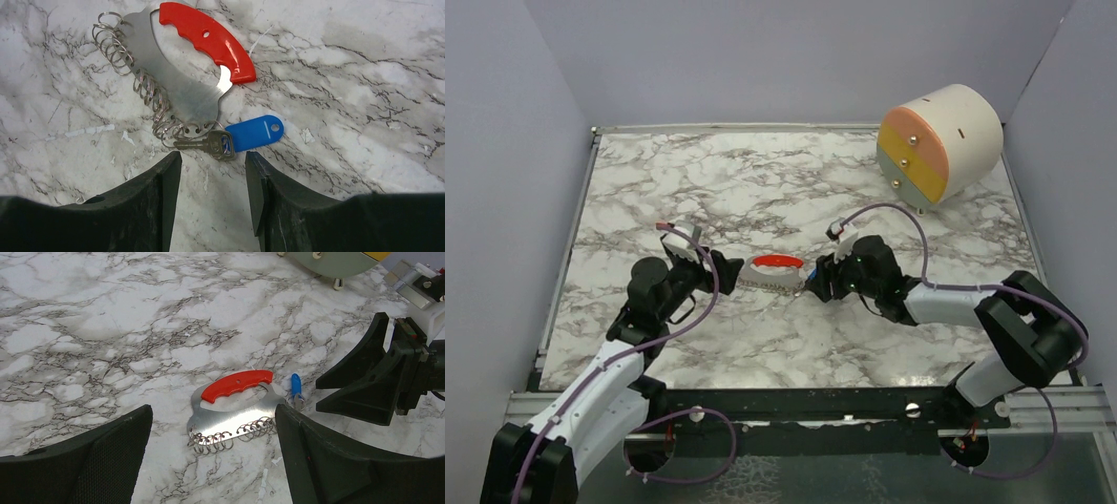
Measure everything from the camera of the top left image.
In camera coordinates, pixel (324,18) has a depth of 0.173 meters.
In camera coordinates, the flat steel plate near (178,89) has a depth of 0.200 meters.
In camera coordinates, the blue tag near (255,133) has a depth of 0.170 meters.
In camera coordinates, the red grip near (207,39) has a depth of 0.193 meters.
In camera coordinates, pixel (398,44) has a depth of 0.157 meters.
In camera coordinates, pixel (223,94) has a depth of 0.187 meters.
